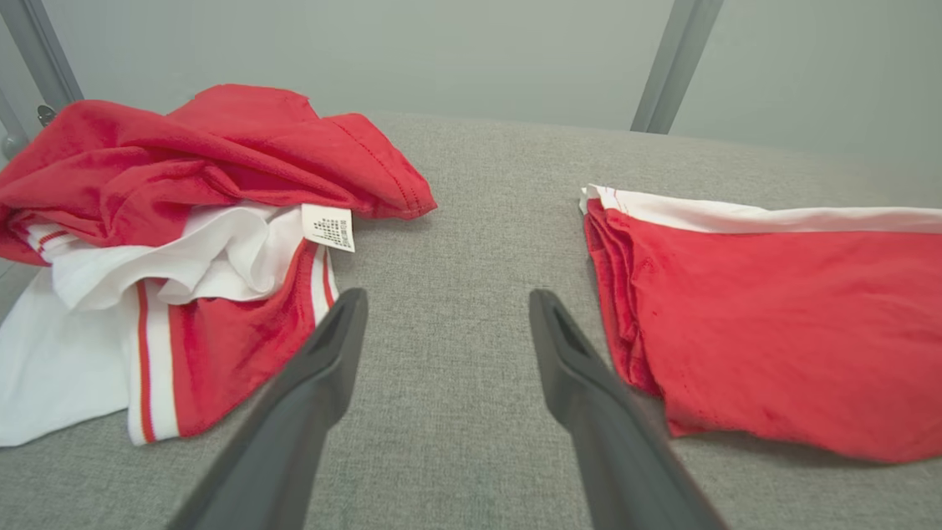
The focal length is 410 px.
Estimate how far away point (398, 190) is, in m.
0.23
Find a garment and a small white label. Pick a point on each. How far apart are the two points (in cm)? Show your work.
Garment: pixel (786, 313), depth ≈ 19.0 cm
Small white label: pixel (325, 221), depth ≈ 21.4 cm
Difference in the image plane ≈ 23.2 cm
Depth difference = 21.4 - 19.0 = 2.4 cm
Total distance = √(difference in the image plane² + depth difference²) = √(23.2² + 2.4²) = 23.3 cm
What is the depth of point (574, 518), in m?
0.14
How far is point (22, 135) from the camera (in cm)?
60.8
